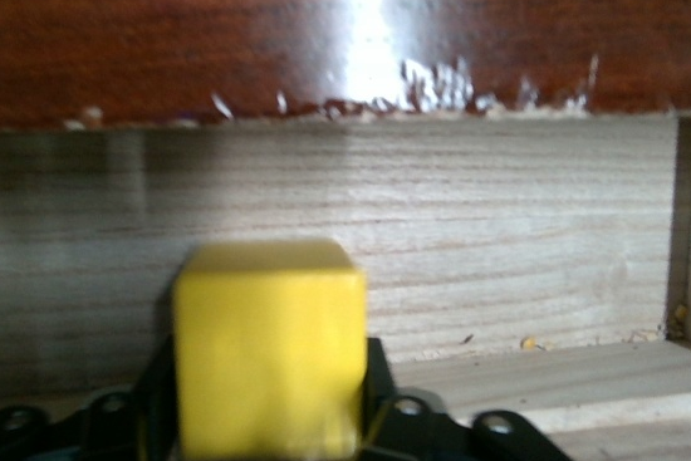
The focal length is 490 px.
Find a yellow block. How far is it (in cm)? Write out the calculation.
Location: (269, 315)
Endpoints: (175, 353), (365, 348)
Size in the image = sqrt((365 - 175)^2 + (353 - 348)^2) = 190 px
Real size: about 4.8 cm
Depth = focal length * real size / size in the image = 490 * 4.8 / 190 = 12.4 cm
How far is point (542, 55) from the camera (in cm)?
9.0
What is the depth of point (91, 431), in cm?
10.6
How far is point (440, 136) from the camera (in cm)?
17.6
